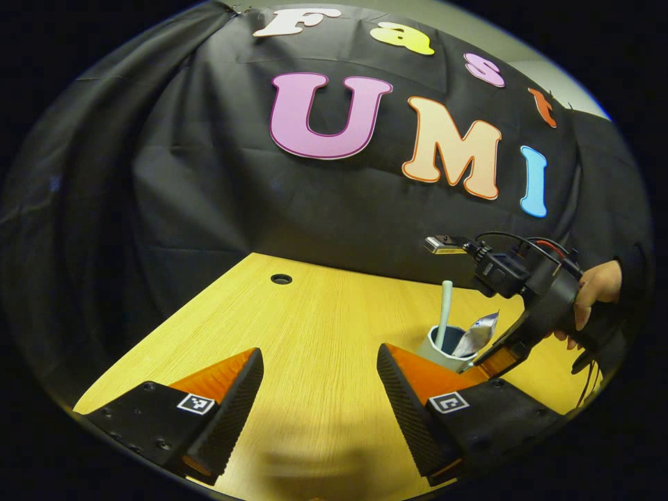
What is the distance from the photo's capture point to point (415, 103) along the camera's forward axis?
0.454 m

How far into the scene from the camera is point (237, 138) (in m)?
0.462

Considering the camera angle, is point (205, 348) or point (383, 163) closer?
point (205, 348)

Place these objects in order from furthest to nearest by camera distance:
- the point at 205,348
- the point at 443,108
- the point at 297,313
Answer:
the point at 443,108
the point at 297,313
the point at 205,348

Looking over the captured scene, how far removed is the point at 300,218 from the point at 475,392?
1.819ft

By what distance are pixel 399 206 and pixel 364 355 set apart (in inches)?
17.13

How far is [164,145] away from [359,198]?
1.864ft

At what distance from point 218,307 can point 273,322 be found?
10.4 centimetres

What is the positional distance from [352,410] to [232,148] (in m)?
0.644

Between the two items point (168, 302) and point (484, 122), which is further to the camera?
point (168, 302)

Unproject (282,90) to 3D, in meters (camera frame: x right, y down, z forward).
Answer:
(-0.124, -0.469, 0.422)

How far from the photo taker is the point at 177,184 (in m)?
0.460

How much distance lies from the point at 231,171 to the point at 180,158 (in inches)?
6.24

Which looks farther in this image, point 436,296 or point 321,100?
point 436,296

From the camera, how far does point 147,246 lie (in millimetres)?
508

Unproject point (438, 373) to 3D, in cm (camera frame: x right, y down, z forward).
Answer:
(6.1, 7.9, 9.9)

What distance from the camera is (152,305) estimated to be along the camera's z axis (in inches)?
22.13

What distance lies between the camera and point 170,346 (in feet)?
0.720

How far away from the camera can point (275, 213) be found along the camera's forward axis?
0.561 m

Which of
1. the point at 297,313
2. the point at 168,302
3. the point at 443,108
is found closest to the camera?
the point at 297,313

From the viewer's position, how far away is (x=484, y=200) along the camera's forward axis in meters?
0.567

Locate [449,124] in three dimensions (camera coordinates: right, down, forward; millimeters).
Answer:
(334, -407, 478)

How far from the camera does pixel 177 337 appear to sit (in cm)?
24.0
